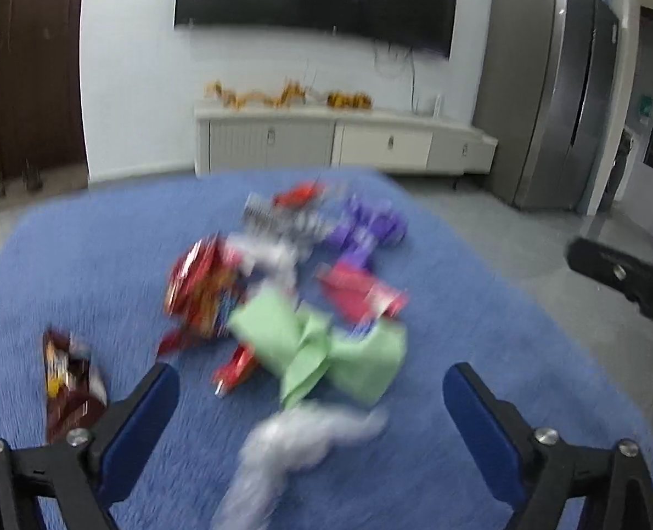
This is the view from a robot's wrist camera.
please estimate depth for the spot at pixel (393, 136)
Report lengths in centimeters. 166 cm
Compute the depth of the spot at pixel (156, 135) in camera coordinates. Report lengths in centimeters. 144 cm
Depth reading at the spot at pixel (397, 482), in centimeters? 16 cm
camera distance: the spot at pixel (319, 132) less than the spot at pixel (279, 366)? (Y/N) N
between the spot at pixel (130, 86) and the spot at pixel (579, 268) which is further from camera the spot at pixel (130, 86)
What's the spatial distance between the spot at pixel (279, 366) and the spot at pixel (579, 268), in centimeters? 18 cm
